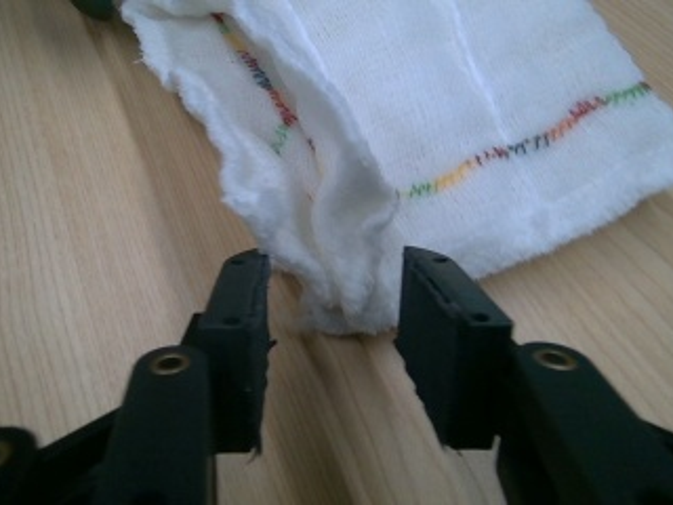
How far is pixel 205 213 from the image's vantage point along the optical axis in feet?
0.451

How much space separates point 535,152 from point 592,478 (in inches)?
3.92

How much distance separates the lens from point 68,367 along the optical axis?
11.2 centimetres

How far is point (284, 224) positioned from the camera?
0.334ft

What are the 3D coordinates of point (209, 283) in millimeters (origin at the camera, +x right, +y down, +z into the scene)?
(-36, 9, 127)

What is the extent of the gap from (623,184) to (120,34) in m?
0.178

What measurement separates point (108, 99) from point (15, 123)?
3.1 centimetres

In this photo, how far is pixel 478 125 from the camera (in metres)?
0.132

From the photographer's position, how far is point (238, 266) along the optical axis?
88 millimetres

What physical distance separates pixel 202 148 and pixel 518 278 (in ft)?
0.349

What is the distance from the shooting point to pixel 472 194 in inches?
4.93

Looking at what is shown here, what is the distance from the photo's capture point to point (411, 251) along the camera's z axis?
3.64 inches

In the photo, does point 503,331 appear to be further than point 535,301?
No

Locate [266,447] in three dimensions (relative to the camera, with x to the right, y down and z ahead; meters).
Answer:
(-0.017, 0.047, 0.110)

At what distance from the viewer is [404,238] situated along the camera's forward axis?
11.8 centimetres

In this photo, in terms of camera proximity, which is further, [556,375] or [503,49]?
[503,49]

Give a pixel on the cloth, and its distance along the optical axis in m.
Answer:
(440, 104), 0.133 m

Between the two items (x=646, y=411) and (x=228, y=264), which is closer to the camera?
(x=228, y=264)
